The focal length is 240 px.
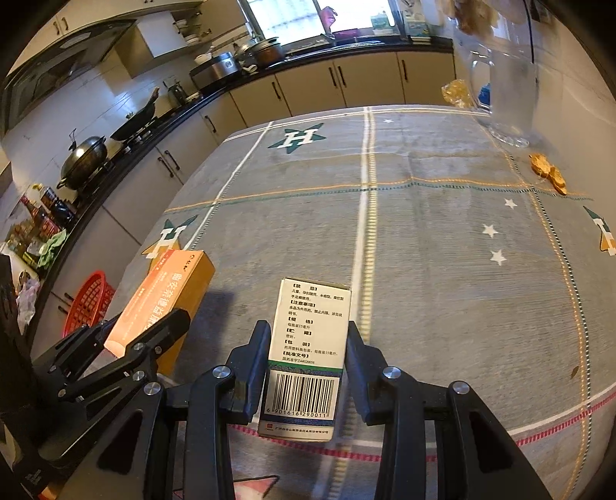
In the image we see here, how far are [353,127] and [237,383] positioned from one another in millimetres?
395

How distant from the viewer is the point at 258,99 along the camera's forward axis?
125.5 centimetres

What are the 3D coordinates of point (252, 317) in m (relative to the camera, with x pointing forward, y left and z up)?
(0.191, 0.043, -0.043)

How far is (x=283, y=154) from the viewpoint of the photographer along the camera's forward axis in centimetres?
34.3

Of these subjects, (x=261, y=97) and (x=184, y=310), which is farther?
(x=261, y=97)

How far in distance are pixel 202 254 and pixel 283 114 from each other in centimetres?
152.9

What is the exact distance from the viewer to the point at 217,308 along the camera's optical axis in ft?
0.679

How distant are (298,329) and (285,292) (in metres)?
0.018

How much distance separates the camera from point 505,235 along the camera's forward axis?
157 mm

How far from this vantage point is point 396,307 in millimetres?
160

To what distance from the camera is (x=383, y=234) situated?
0.200 m

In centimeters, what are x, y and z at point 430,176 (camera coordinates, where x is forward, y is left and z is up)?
(22.4, -14.2, 10.0)

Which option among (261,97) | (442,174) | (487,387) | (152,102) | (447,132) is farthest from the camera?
(261,97)

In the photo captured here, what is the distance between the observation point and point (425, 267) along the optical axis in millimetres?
169

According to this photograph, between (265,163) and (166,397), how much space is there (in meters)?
0.346

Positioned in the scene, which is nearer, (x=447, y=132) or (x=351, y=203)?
(x=351, y=203)

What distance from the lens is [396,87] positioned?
3.233 feet

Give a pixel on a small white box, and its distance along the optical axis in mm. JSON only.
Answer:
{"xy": [308, 346], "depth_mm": 99}

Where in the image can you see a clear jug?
(501, 89)
